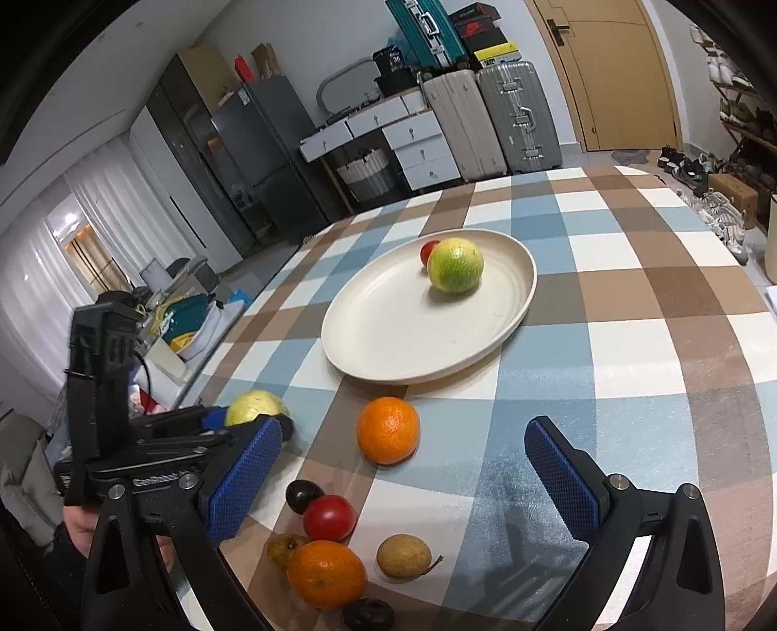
If the big green-yellow mottled fruit at x=454, y=266's image x-coordinate (increasing rightward) were mistakenly reported using the red tomato at x=330, y=518's, would the value be too small or too large?

Too small

Which of the red tomato at x=330, y=518 or the big green-yellow mottled fruit at x=454, y=266 would a ball rolled straight from the camera at constant speed hit first, if aimed at each in turn?

The red tomato

In a horizontally mirrored copy of this shot, the red tomato at x=330, y=518 sits on which side of the big green-yellow mottled fruit at x=454, y=266, right or left?

Right

